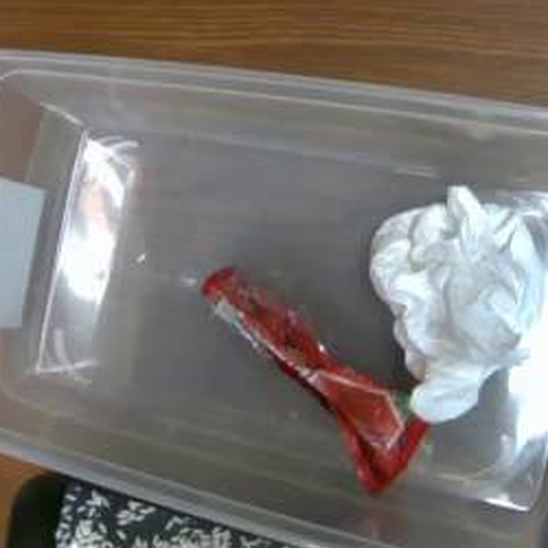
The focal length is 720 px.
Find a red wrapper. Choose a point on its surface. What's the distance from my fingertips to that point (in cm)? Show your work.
Where the fingertips would meet: pixel (228, 532), depth ≈ 9.5 cm
Red wrapper: pixel (380, 430), depth ≈ 35.3 cm
Forward = object depth - fingertip depth = 35.3 - 9.5 = 25.8 cm
Right of the fingertips ≈ 7.3 cm
Down from the fingertips ≈ 4.0 cm
Straight-line distance = √(forward² + right² + down²) = √(25.8² + 7.3² + 4.0²) = 27.1 cm
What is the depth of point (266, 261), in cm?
40.0
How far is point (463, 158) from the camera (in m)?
0.34
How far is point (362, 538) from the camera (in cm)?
29.5
